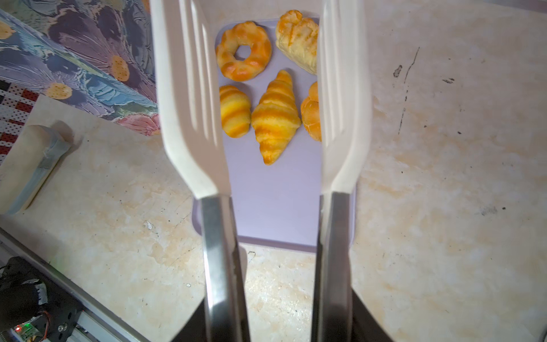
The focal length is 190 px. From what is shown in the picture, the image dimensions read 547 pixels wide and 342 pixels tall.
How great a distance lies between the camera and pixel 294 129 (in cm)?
30.5

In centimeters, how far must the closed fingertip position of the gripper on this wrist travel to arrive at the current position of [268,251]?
23.2

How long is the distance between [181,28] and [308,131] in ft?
0.84

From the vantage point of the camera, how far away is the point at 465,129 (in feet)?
0.94

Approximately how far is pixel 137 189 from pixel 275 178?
27.5cm

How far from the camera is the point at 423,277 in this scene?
270 mm

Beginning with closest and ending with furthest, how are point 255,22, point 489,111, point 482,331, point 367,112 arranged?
point 367,112 → point 482,331 → point 489,111 → point 255,22

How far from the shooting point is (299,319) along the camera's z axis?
0.951 feet

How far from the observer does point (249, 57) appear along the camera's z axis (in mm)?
339

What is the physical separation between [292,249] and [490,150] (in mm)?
323

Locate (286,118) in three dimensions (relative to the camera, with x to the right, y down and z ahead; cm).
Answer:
(1.4, -6.8, 28.9)

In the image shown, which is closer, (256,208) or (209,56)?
(209,56)

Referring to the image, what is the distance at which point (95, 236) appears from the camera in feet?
1.22

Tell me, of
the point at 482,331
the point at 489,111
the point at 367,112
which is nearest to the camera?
the point at 367,112

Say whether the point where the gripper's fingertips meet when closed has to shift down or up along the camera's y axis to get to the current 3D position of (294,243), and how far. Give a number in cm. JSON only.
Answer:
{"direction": "down", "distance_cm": 6.3}

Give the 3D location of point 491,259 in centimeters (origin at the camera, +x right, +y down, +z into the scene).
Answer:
(29.2, 11.8, 25.9)

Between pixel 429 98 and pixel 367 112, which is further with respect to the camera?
pixel 429 98

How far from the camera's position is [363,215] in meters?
0.29

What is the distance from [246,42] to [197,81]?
34.7 centimetres

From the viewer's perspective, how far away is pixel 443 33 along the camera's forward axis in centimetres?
31.4

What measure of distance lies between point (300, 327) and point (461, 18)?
528 mm

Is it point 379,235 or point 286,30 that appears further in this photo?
point 286,30

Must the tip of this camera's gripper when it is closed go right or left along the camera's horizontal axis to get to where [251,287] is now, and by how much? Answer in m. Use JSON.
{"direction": "left", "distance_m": 0.041}

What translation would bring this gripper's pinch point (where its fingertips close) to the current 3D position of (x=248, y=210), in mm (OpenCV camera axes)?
(-47, 19, 230)

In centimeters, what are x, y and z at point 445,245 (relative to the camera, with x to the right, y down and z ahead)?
(23.9, 10.4, 27.1)

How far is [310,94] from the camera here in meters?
0.30

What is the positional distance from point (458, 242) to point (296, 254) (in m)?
0.23
